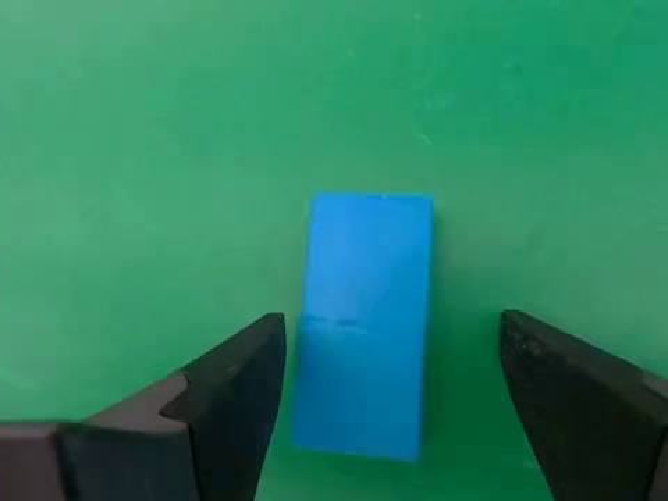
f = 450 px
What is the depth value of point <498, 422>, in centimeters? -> 10.5 centimeters
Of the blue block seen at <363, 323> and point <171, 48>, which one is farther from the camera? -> point <171, 48>
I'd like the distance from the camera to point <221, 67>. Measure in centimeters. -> 13.8 centimeters
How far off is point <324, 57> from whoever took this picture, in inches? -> 5.1 inches
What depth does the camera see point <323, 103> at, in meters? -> 0.128 meters
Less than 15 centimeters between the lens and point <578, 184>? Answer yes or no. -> yes
